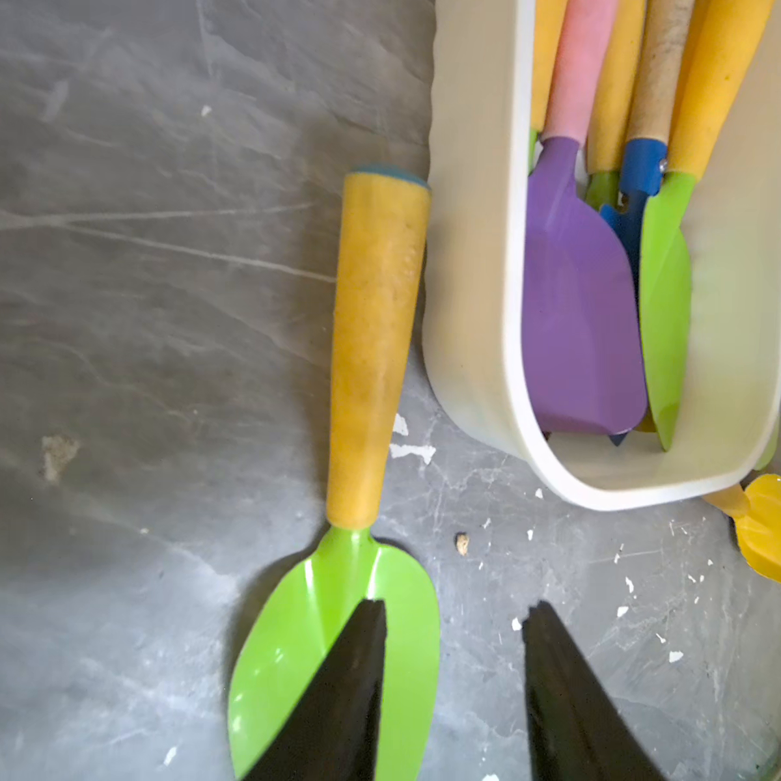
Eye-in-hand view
Ignore everything else; how wide is the yellow handle at (385, 196)? I need it in cm.
Answer: 2.2
Depth check: which is nearer the camera, the yellow handle at (385, 196) or the white storage box?
Answer: yellow handle
What's the depth of the shovel at (355, 571) in this frame? I need it in cm.
Answer: 14.5
Distance from the white storage box at (737, 226) to the yellow handle at (385, 196)? I need it in cm.
Answer: 18.1
Need to know how long the yellow handle at (385, 196) is before moving on. I need it in cm.
Answer: 10.0
